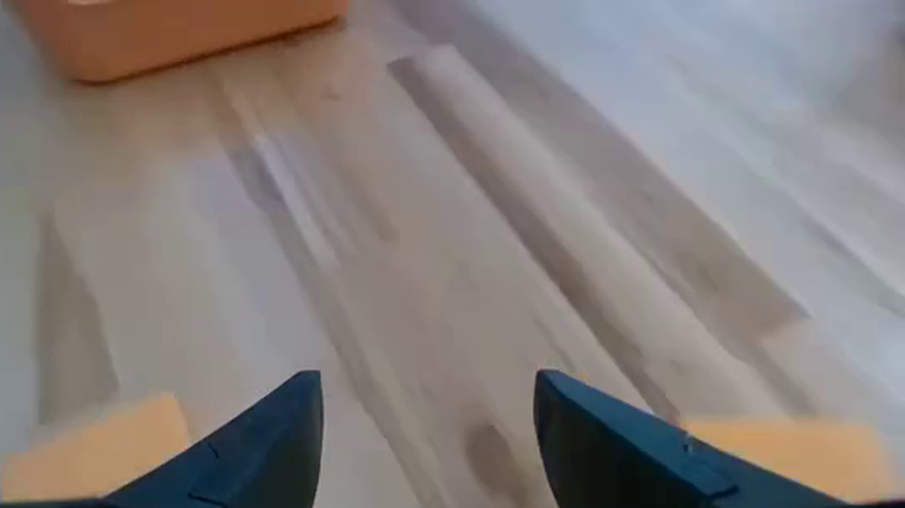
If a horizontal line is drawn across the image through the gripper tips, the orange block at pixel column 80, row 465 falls below it.
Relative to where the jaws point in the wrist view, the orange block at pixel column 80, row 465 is 2.5 in down.
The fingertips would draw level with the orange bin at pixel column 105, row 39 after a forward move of 8.3 in.
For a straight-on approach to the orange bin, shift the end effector 6.1 in to the left and 3.3 in up.
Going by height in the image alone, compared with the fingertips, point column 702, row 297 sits higher.
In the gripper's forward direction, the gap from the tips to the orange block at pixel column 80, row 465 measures 2.2 in.
